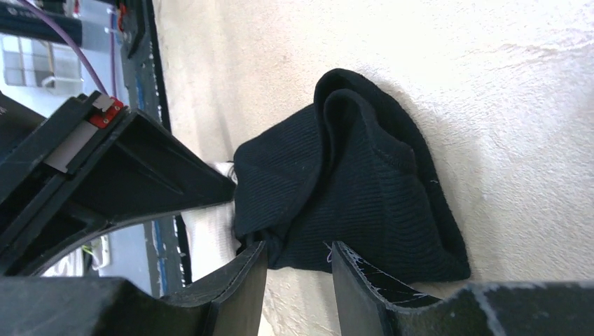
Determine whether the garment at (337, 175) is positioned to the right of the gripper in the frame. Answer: yes
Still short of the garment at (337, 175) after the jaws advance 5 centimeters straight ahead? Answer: no
